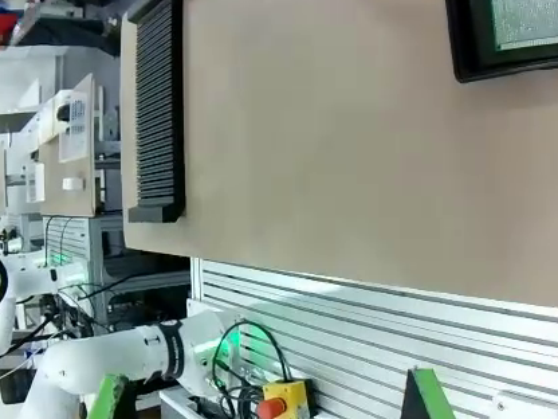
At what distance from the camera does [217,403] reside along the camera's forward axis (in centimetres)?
105.4

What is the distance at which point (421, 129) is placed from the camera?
1.591 ft

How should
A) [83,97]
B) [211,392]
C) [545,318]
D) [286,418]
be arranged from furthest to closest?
[83,97]
[211,392]
[286,418]
[545,318]

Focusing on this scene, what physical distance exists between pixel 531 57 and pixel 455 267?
0.711 feet

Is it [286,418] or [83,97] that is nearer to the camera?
[286,418]

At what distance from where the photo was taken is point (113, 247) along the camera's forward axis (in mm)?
2116

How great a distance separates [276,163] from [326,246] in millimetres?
146

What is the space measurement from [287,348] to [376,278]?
1.387 ft

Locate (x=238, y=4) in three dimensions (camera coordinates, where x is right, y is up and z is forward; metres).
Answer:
(-0.063, 0.335, 0.737)

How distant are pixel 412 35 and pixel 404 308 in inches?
15.39

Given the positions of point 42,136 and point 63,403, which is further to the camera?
point 42,136

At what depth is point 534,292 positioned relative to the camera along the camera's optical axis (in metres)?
0.389

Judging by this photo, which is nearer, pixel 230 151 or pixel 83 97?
pixel 230 151

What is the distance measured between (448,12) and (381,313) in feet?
1.519

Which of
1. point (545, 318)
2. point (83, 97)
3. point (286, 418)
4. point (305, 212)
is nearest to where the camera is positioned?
point (545, 318)

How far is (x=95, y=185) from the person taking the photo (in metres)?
1.861

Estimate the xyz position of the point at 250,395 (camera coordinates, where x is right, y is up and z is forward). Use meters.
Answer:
(-0.059, -0.393, 0.967)

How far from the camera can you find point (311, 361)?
84.7 cm

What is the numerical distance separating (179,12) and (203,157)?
1.006ft

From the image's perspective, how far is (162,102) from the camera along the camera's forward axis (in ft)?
2.972

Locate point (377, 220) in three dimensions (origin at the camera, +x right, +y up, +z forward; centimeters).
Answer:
(11.1, -1.2, 53.6)

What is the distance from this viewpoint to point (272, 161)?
0.681m

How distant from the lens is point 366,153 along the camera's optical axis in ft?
1.787
